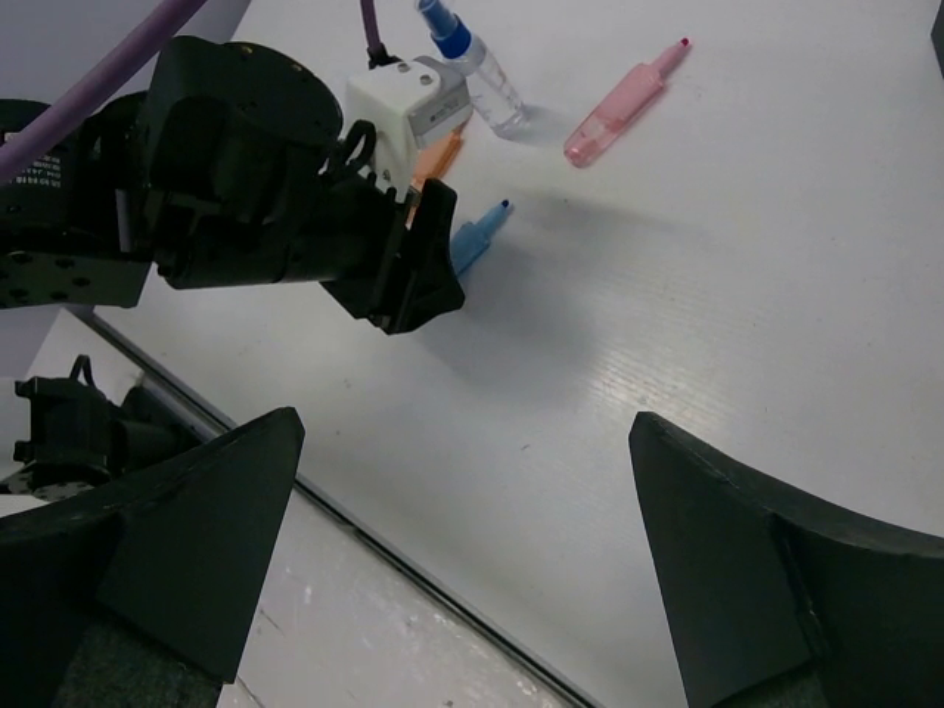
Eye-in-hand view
the pink highlighter left-right relation to gripper - Right
the pink highlighter forward offset from fingertips along the gripper's axis - 324 mm
